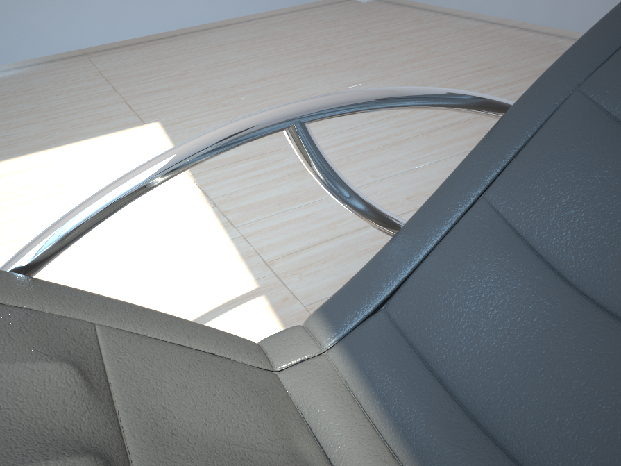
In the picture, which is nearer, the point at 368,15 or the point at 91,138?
the point at 91,138

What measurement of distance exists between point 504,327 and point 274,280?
98 centimetres

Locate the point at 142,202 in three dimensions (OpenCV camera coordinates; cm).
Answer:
(-59, -11, 218)

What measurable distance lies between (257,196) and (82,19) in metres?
2.98

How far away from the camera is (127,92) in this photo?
3.45m

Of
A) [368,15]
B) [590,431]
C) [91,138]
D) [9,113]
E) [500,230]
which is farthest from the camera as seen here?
[368,15]

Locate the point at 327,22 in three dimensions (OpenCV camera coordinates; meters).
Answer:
(0.12, -1.52, 4.48)

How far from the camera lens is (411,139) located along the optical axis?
2.39 meters

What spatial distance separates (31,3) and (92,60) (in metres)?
0.53

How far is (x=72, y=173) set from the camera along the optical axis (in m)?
2.49

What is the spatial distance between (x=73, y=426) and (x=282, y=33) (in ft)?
13.5

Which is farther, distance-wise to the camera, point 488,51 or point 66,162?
point 488,51

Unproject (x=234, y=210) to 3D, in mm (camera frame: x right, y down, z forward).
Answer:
(-250, -76, 2045)

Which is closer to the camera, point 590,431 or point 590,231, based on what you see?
point 590,431

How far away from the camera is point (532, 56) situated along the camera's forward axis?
3.18m

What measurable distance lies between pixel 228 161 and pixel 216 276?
0.82m

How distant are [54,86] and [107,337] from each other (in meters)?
3.50

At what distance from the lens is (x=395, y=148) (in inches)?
91.9

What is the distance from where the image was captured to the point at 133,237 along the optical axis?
1959 millimetres

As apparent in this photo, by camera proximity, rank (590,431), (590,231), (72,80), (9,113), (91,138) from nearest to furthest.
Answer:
1. (590,431)
2. (590,231)
3. (91,138)
4. (9,113)
5. (72,80)

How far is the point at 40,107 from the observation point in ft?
11.1

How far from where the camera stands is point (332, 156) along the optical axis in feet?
7.68

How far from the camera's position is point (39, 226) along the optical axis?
2.11m
